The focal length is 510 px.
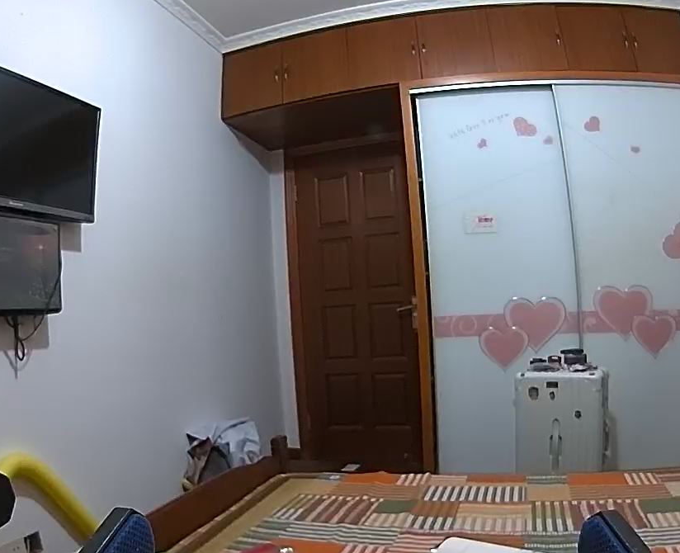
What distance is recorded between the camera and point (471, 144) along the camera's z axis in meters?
2.391

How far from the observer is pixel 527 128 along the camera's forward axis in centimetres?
230.5

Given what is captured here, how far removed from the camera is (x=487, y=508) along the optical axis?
116.0cm

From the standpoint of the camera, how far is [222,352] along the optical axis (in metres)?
2.559

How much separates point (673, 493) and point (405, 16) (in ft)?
8.237

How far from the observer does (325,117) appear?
9.481 feet

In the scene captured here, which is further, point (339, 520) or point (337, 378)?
point (337, 378)

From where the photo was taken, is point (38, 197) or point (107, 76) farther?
point (107, 76)

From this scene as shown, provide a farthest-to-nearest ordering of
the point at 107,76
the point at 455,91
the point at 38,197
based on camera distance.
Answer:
the point at 455,91 > the point at 107,76 > the point at 38,197

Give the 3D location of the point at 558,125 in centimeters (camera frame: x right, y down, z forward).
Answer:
(103.3, -77.6, 225.5)

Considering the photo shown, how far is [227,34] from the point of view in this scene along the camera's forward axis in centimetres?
272.8

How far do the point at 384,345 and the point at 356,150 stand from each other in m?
1.245

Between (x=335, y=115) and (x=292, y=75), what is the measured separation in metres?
0.357

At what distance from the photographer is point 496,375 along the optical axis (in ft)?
7.419

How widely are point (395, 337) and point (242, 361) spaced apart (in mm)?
917

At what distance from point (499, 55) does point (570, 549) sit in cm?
227.0

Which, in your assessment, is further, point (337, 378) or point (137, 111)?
point (337, 378)

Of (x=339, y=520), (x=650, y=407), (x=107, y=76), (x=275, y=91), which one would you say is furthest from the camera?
(x=275, y=91)

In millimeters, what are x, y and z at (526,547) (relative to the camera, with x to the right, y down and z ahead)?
(394, 556, 909)

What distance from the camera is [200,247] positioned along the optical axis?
2466mm

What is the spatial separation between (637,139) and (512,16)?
89.4 cm

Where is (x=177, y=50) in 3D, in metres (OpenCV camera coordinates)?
(-0.822, -1.188, 2.356)

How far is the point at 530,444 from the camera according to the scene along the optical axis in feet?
6.015
